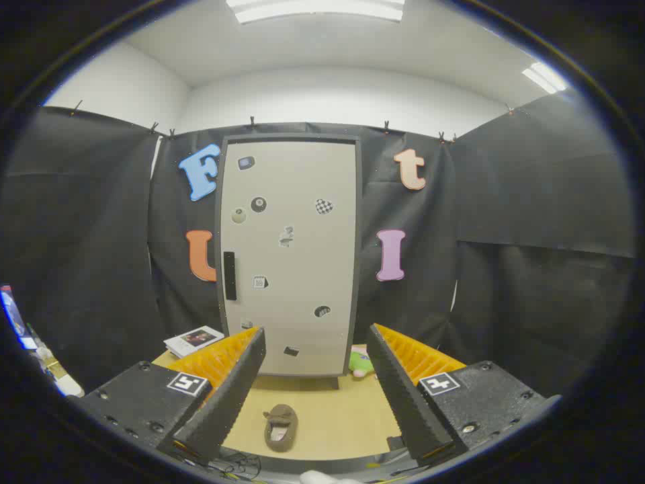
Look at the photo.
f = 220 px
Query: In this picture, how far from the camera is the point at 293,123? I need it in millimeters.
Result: about 1140 millimeters
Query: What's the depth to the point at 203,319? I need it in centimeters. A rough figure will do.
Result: about 112 centimeters
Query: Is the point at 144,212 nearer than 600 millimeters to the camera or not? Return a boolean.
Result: false
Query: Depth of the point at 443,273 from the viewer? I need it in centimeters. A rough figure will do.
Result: about 115 centimeters
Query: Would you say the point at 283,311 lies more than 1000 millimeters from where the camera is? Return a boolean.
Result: false
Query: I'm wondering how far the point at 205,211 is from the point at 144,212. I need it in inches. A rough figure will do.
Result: about 18 inches
